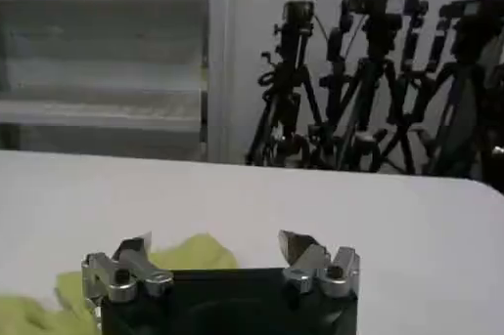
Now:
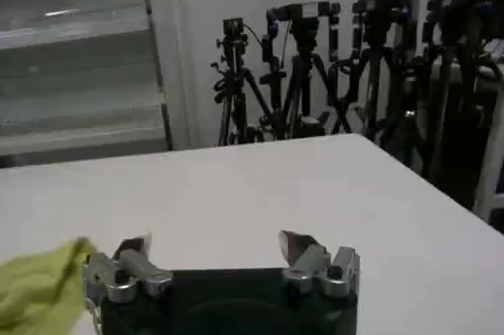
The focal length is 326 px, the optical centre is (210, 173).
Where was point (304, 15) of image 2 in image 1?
[387, 10]
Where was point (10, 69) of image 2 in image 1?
[31, 25]
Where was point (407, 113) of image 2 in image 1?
[495, 149]
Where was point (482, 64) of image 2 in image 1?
out of view
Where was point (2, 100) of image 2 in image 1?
[17, 58]
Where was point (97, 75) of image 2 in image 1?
[127, 46]
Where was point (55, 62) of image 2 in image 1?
[82, 25]
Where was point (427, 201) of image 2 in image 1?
out of view
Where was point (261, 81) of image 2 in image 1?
[321, 83]
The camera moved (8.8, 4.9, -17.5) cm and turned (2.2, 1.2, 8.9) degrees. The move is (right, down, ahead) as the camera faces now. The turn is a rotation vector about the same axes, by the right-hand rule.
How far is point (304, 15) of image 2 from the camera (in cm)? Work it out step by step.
Match in image 1: (387, 10)
Lens distortion: small
Without the rotation = (387, 10) rotated by (-2.2, -1.2, -8.9) degrees = (350, 3)
Shift in x = 350 - 304 = 46 px
Pixels from centre = 350 - 210 = 140 px
Depth = (focal length × move right - pixels from centre × move ahead) / shift = (326 × 8.8 - 140 × (-17.5)) / 46 = (2868.8 - (-2450)) / 46 = 5318.8 / 46 = 115.6 cm
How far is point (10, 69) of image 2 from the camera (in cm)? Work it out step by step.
Match in image 1: (31, 25)
Lens distortion: small
Without the rotation = (31, 25) rotated by (-2.2, -1.2, -8.9) degrees = (5, 68)
Shift in x = 5 - 10 = -5 px, too small to triangulate
Depth ≈ 145.7 cm
